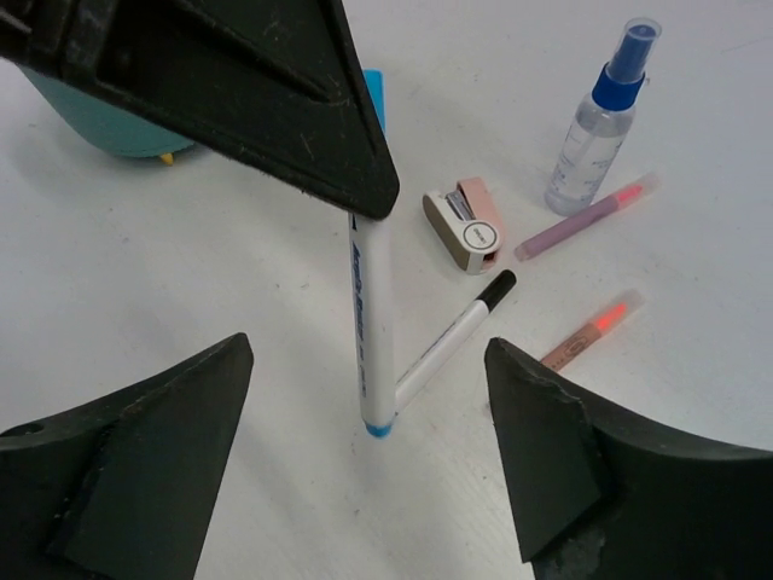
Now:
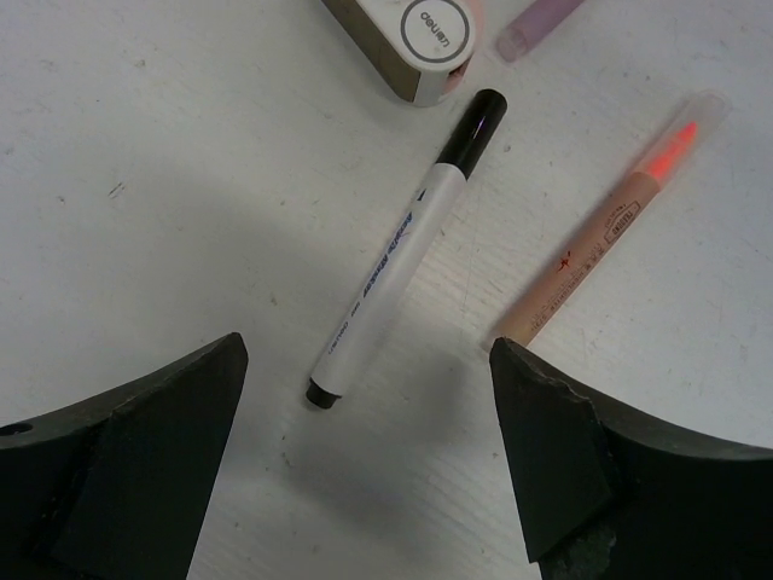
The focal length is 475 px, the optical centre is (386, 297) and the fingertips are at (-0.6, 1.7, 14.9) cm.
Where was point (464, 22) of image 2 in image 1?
[494, 234]
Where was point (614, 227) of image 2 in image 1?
[570, 348]
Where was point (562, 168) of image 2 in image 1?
[546, 317]
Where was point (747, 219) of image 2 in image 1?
[662, 365]
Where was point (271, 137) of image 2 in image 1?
[389, 275]
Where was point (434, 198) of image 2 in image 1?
[468, 315]
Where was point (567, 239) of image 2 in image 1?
[545, 354]
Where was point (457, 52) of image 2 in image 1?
[489, 246]
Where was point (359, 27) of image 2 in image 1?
[443, 230]
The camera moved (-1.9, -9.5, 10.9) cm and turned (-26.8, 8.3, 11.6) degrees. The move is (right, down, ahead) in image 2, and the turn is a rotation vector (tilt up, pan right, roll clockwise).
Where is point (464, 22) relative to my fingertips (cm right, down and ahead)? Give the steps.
In image 1: (494, 234)
Lens distortion: small
Without the rotation = (494, 234) rotated by (26.8, -8.3, -11.6) degrees = (394, -41)
Shift in x = 394 - 464 = -70 px
Pixels from centre = 394 - 386 = 8 px
Depth = (focal length * move right - pixels from centre * move ahead) / shift = (475 * (-1.9) - 8 * 10.9) / (-70) = (-902.5 - 87.2) / (-70) = -989.7 / (-70) = 14.1 cm
Right of the camera = (x - centre x) * depth / focal length = (464 - 386) * 14.1 / 475 = 2.3 cm
Down from the camera = (y - centre y) * depth / focal length = (22 - 297) * 14.1 / 475 = -8.2 cm
From the fingertips = (right, down, depth) - fingertips = (2.3, -8.2, 14.1) - (-0.6, 1.7, 14.9) = (2.9, -9.9, -0.8) cm
If I closed now, would that point be between the fingertips? no
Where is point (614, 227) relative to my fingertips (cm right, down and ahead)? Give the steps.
In image 1: (570, 348)
Lens distortion: small
Without the rotation = (570, 348) rotated by (26.8, -8.3, -11.6) degrees = (488, 88)
Shift in y = 88 - 227 = -139 px
Pixels from centre = 88 - 297 = -209 px
Depth = (focal length * move down - pixels from centre * move ahead) / shift = (475 * (-9.5) - (-209) * 10.9) / (-139) = (-4512.5 - (-2278.1)) / (-139) = -2234.4 / (-139) = 16.1 cm
Right of the camera = (x - centre x) * depth / focal length = (614 - 386) * 16.1 / 475 = 7.7 cm
Down from the camera = (y - centre y) * depth / focal length = (227 - 297) * 16.1 / 475 = -2.4 cm
From the fingertips = (right, down, depth) - fingertips = (7.7, -2.4, 16.1) - (-0.6, 1.7, 14.9) = (8.3, -4.1, 1.2) cm
If I closed now, would that point be between the fingertips? no
